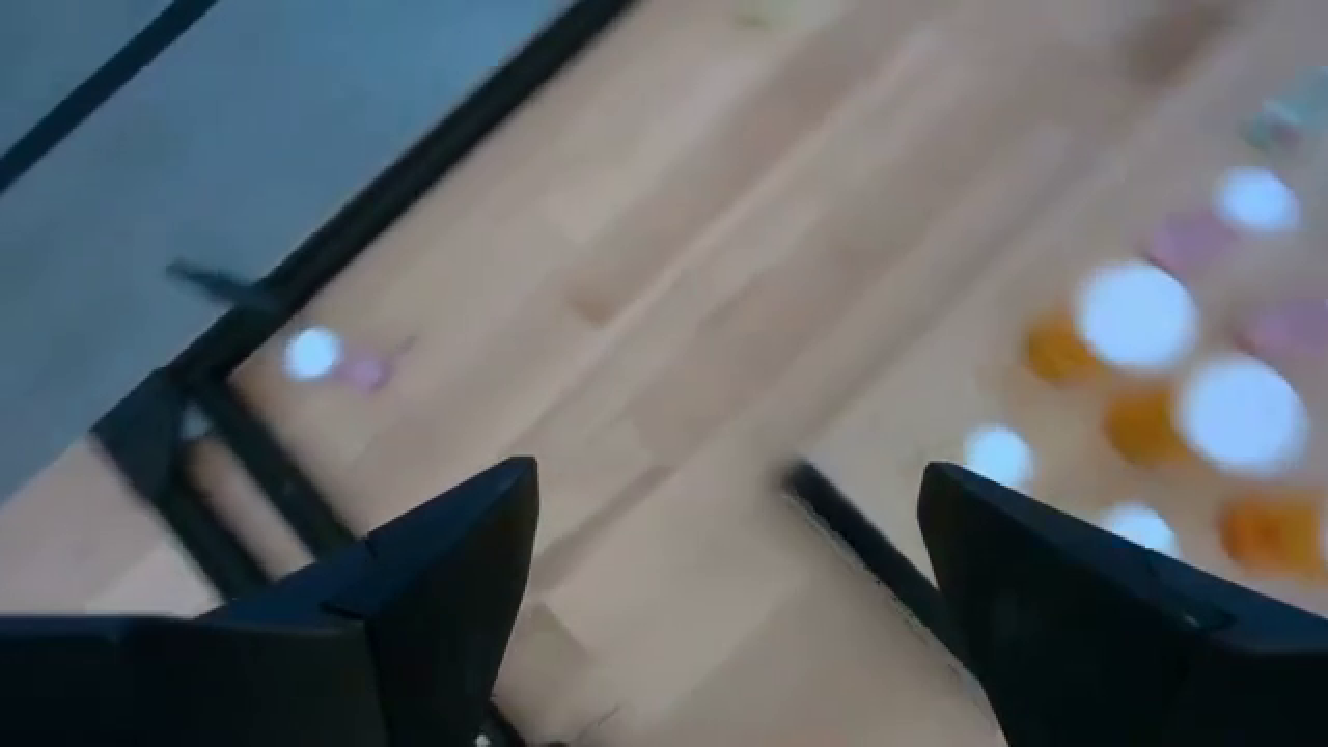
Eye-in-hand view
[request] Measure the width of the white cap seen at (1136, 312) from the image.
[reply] About 5.1 cm
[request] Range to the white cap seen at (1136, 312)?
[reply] About 28.3 cm
